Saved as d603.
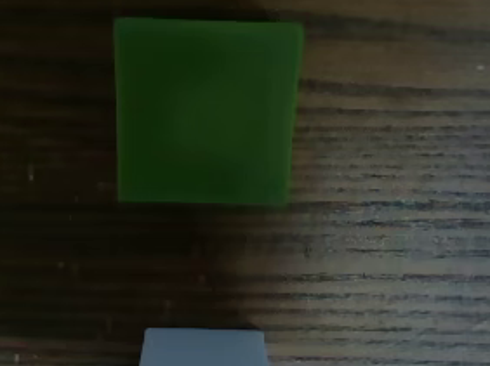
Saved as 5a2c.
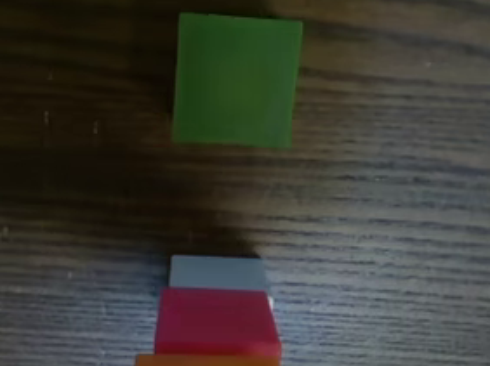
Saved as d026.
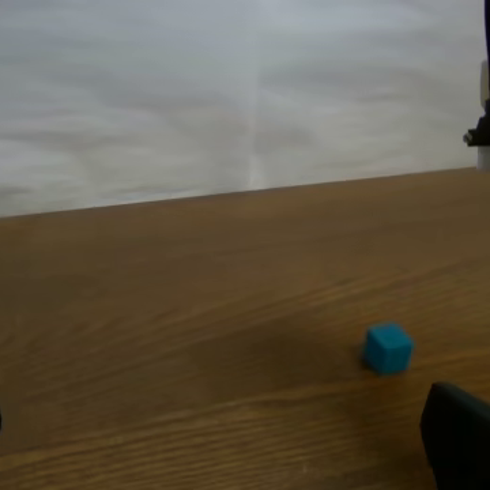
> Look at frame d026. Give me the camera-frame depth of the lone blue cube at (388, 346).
0.342 m.
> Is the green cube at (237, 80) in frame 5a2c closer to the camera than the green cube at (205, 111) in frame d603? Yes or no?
No.
